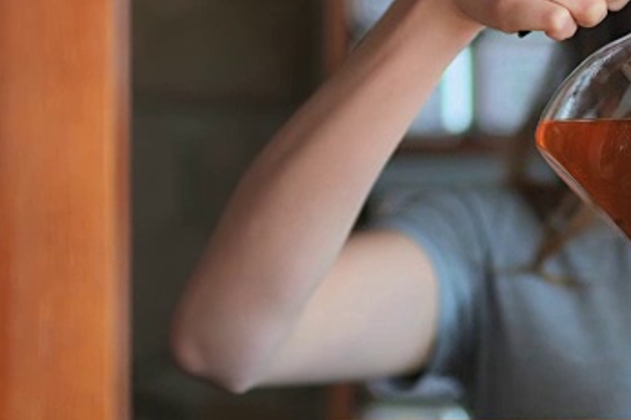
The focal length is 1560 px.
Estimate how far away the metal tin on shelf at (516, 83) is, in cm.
215.0
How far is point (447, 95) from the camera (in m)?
2.170
